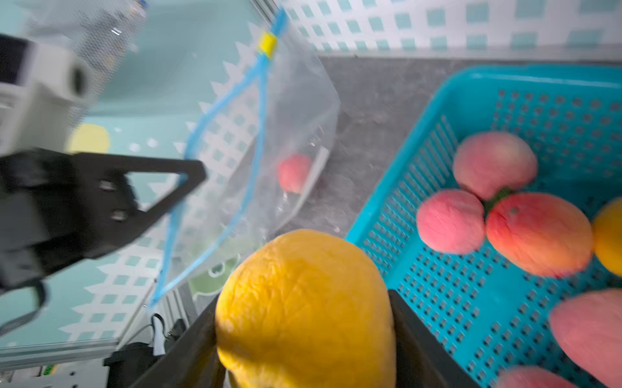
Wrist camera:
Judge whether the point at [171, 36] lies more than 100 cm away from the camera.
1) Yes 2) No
2
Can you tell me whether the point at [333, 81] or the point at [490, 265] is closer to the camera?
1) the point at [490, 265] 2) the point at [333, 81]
1
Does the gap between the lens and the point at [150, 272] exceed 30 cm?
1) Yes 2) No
1
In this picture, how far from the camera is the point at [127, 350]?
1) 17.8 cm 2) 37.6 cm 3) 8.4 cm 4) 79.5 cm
2
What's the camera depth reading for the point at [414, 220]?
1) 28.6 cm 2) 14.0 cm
1
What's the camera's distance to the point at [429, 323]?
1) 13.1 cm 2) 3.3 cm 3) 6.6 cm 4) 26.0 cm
4
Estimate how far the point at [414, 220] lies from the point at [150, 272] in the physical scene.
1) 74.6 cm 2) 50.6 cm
1
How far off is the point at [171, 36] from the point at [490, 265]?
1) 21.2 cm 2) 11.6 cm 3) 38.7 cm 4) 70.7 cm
4
